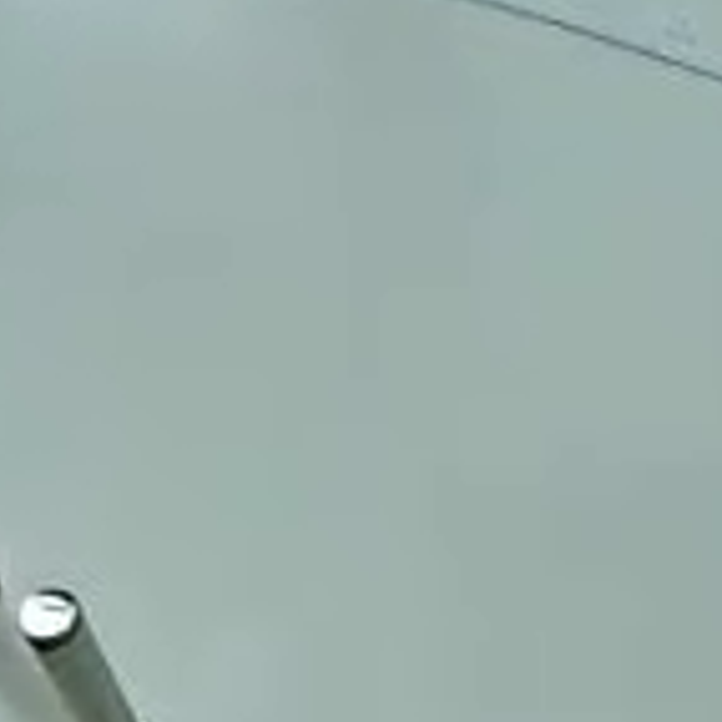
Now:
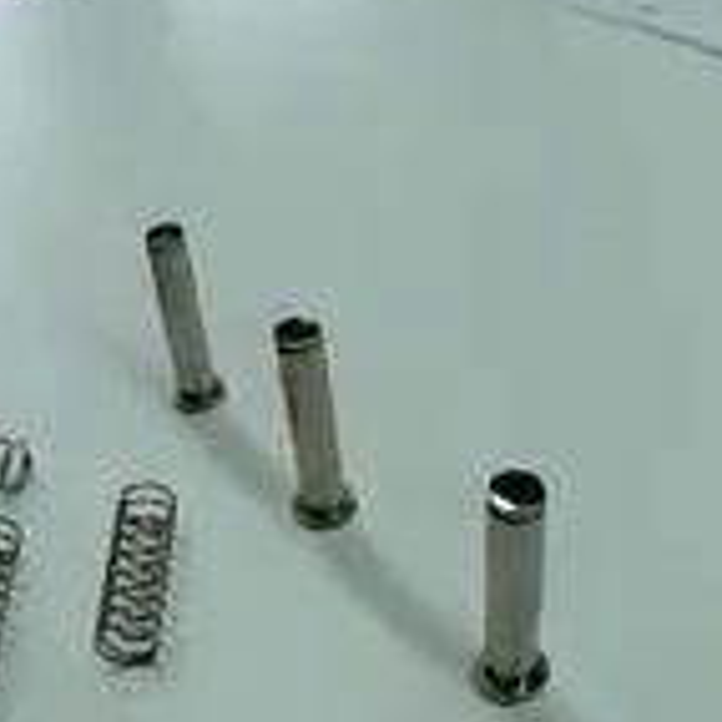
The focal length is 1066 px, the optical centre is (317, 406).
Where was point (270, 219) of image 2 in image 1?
[39, 316]
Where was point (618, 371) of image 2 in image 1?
[462, 515]
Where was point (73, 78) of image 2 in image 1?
out of view
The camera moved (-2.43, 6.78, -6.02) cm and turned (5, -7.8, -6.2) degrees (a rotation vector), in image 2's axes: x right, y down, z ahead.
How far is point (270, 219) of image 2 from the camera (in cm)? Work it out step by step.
Match in image 1: (39, 316)
Lens distortion: too large to triangulate
Estimated depth ≈ 42.1 cm
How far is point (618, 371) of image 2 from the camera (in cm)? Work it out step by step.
Match in image 1: (462, 515)
Lens distortion: too large to triangulate
Estimated depth ≈ 32.0 cm
